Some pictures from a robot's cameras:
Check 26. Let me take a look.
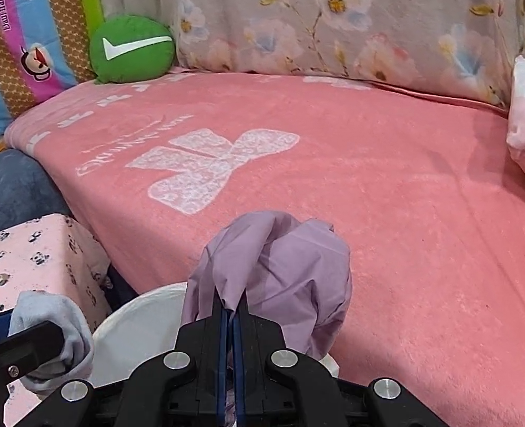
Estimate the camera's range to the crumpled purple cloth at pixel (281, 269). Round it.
Roughly 0.14 meters

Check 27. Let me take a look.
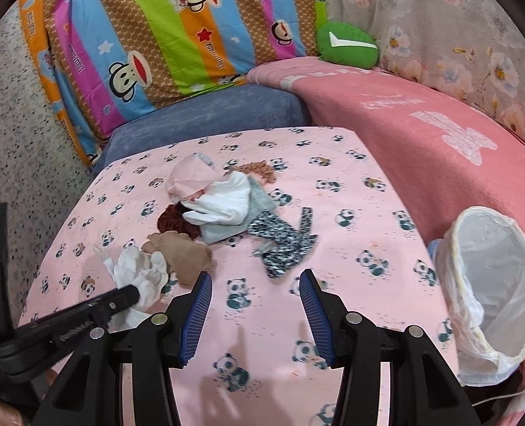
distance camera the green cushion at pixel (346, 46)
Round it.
Roughly 0.83 meters

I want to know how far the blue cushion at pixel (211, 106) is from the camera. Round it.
Roughly 0.72 meters

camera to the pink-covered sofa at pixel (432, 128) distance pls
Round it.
Roughly 0.34 meters

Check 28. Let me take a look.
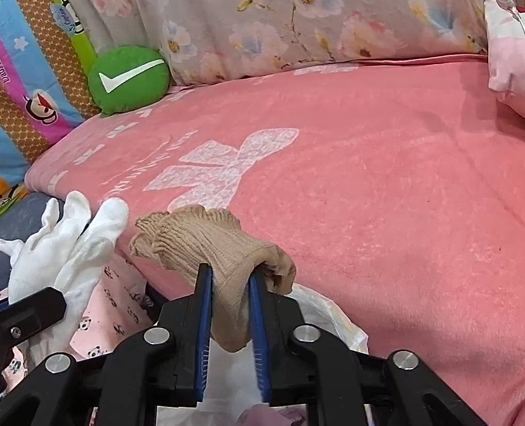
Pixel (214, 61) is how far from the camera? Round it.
Roughly 1.04 meters

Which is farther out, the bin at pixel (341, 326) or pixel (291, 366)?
The bin at pixel (341, 326)

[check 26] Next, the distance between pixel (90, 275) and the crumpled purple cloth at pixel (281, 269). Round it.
Roughly 0.50 meters

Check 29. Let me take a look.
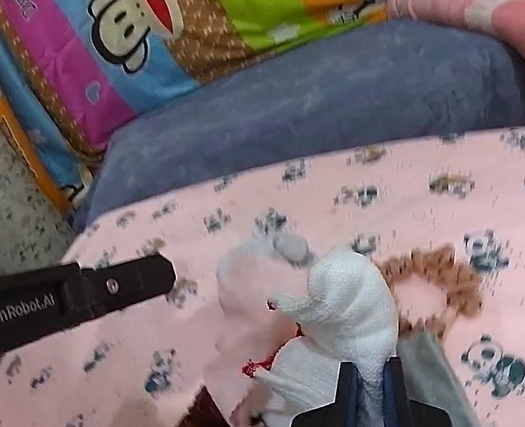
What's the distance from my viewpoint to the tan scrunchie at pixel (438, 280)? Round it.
Roughly 0.23 meters

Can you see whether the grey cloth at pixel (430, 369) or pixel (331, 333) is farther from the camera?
The grey cloth at pixel (430, 369)

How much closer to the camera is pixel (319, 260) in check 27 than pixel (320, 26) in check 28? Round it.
0.52 meters

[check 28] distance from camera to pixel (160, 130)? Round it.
Roughly 0.81 meters

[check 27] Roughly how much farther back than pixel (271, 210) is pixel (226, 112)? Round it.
Roughly 0.40 meters

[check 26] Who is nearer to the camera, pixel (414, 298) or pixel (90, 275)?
Pixel (414, 298)

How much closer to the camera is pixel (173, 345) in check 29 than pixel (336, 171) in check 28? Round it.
0.15 meters

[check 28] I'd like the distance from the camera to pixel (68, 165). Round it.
Roughly 0.84 meters

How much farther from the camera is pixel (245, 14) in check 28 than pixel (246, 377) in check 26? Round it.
0.74 meters

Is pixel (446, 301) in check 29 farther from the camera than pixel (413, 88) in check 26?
Nope

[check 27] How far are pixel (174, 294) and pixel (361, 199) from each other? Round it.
Roughly 0.26 meters

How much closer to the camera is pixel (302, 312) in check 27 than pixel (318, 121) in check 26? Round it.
0.42 meters

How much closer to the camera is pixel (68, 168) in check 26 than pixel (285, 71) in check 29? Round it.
0.20 meters

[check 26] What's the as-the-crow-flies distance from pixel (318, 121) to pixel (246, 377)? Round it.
Roughly 0.59 meters

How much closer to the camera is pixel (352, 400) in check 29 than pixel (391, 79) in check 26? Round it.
0.65 meters

